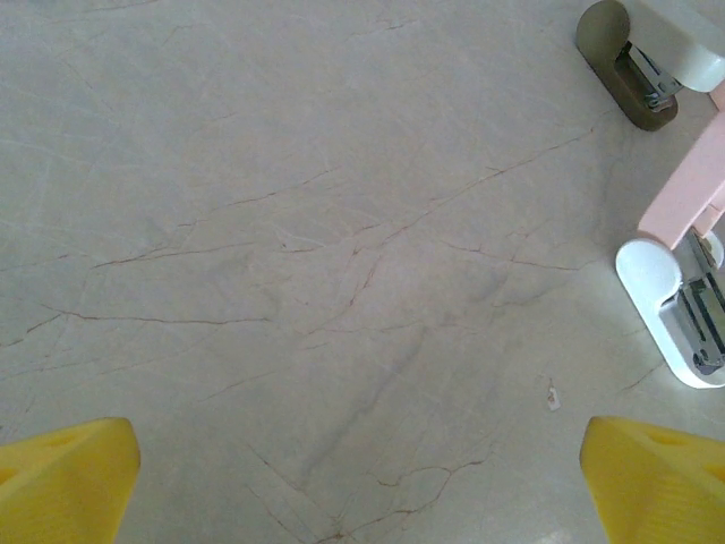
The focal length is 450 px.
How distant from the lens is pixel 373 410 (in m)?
0.14

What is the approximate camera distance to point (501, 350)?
16.1 centimetres

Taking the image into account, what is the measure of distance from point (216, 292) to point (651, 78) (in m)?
0.22

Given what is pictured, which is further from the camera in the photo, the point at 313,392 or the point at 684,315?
the point at 684,315

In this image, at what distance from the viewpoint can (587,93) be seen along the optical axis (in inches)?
8.51

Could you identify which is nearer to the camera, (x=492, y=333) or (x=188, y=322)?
(x=188, y=322)

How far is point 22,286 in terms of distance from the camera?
0.420 feet

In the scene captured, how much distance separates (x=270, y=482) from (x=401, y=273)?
0.262 feet

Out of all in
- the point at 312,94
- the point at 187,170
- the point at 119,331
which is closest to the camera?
the point at 119,331

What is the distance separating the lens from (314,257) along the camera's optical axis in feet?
0.50

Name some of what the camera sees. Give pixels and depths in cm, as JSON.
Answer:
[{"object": "stapler", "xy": [689, 192], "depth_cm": 15.0}]

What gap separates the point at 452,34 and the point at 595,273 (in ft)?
0.41

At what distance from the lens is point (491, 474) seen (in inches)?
5.76

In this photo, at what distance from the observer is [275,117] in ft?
0.55

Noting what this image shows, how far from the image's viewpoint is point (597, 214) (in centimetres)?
19.3

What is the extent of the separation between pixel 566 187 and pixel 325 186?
0.11 m

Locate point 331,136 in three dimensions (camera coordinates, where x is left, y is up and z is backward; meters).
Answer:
(0.009, 0.053, -0.171)

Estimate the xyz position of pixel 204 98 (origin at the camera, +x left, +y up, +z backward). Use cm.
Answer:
(5.5, 6.4, -16.2)
